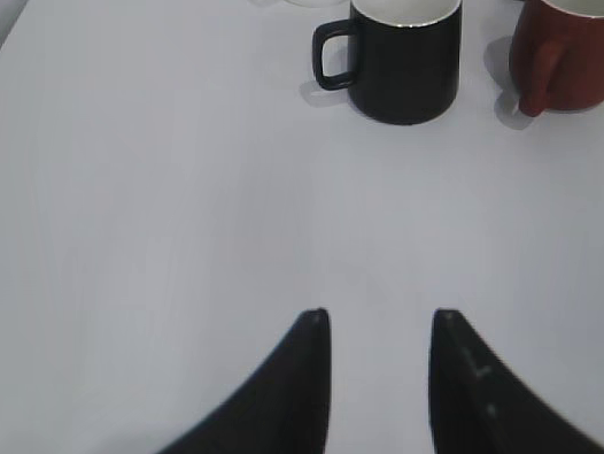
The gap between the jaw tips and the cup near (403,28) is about 0.301 m.
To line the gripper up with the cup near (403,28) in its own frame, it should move 0.020 m right and 0.047 m up.
